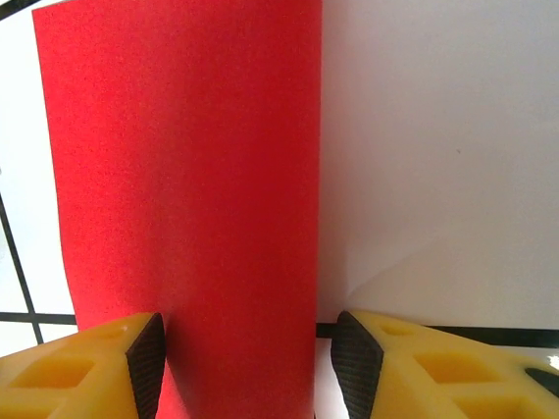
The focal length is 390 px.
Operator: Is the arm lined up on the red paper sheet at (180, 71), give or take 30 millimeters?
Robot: Nope.
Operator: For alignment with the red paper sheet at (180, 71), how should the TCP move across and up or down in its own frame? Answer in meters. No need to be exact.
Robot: Left: 0.02 meters; up: 0.06 meters.
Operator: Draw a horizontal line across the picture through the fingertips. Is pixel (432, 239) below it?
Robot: Nope.
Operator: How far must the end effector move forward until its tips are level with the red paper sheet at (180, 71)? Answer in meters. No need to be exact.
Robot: 0.02 meters.
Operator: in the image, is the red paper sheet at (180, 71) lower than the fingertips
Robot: Nope.
